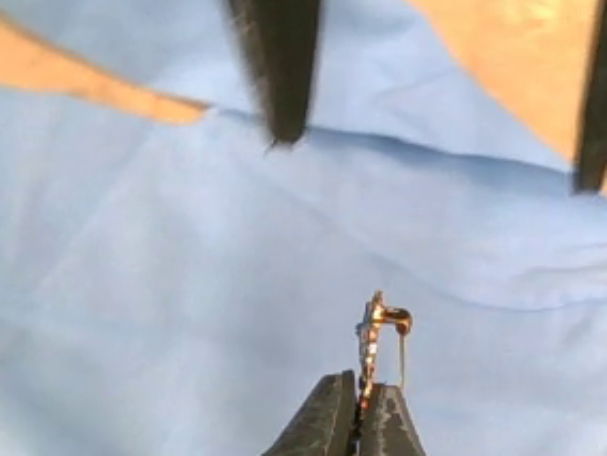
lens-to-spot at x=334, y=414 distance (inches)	4.8
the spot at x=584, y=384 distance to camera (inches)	12.8
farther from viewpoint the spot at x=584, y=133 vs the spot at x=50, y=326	spot at x=50, y=326
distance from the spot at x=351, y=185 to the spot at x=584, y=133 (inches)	8.9
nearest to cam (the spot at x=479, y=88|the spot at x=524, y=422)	spot at x=524, y=422
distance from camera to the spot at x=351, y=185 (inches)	15.0
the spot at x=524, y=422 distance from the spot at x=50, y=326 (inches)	7.5
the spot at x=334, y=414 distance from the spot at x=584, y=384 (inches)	9.2
